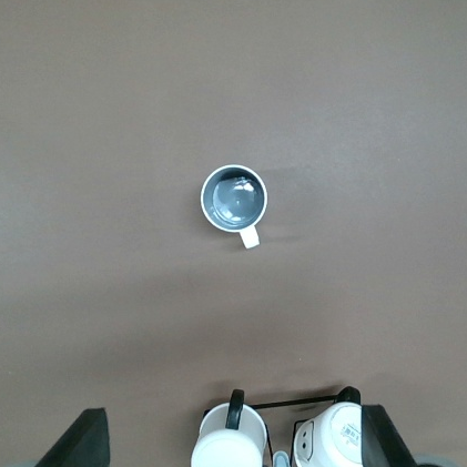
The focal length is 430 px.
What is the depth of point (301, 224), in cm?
62.8
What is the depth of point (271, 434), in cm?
67.1
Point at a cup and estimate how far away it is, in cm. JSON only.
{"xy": [227, 456], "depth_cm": 52.3}
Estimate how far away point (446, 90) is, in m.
0.598
